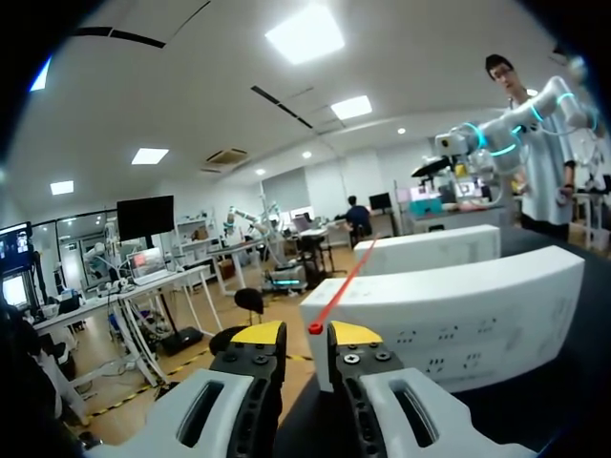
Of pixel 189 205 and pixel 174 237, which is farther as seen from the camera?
pixel 189 205

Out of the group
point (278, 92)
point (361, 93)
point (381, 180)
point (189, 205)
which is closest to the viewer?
point (278, 92)

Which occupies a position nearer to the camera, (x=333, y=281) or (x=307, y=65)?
(x=333, y=281)

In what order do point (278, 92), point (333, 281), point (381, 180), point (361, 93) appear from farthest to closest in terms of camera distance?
point (381, 180) > point (361, 93) > point (278, 92) > point (333, 281)

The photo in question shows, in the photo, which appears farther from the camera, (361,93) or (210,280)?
(210,280)

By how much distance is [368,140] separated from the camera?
4.358 metres

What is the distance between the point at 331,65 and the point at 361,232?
3010mm

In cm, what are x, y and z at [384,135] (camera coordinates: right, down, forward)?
(174.0, -236.8, 412.7)

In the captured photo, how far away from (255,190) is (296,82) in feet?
15.685

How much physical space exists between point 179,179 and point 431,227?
5.116 metres

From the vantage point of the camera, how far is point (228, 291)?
3.072 m

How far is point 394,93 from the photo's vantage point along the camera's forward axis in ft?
7.864

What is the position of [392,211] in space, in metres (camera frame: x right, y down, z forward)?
(2.018, -0.613, 4.648)

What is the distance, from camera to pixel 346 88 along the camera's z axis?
2.254m

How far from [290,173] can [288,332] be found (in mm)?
4768

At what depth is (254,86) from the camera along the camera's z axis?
1854 mm

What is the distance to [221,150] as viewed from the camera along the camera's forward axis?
340.2 centimetres

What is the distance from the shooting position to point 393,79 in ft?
6.637

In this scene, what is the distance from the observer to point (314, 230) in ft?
8.913

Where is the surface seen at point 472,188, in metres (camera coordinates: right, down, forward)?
(4.081, -1.212, 3.801)

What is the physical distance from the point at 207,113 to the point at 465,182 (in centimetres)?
553.6

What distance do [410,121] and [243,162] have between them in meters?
3.860

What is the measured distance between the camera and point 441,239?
286 mm
